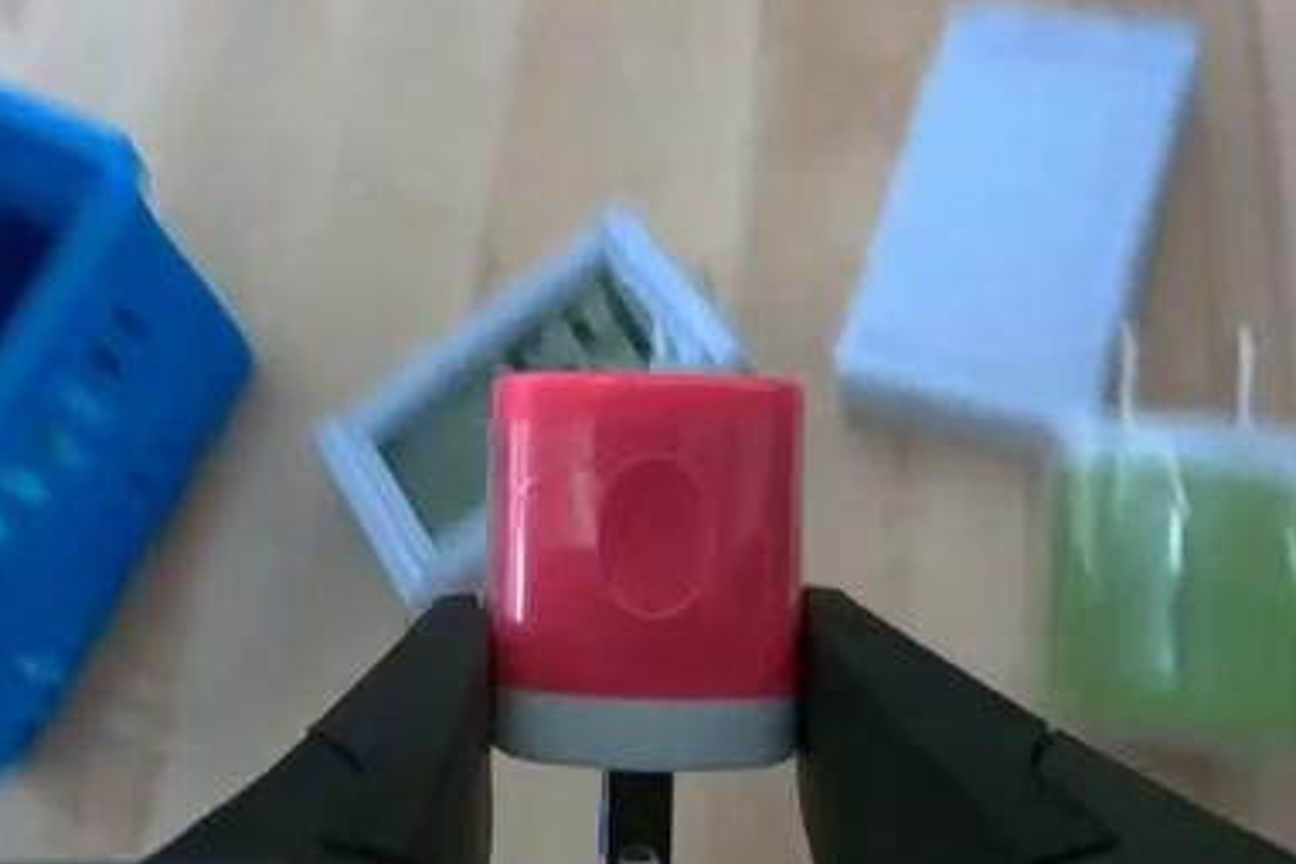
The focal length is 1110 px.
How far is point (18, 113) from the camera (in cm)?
15.3
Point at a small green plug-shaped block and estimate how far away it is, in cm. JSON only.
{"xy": [1188, 576], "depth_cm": 11.6}
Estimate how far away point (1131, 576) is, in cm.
11.9
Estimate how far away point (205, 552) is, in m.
0.19
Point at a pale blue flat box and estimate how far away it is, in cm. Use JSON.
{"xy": [1018, 222], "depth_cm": 14.8}
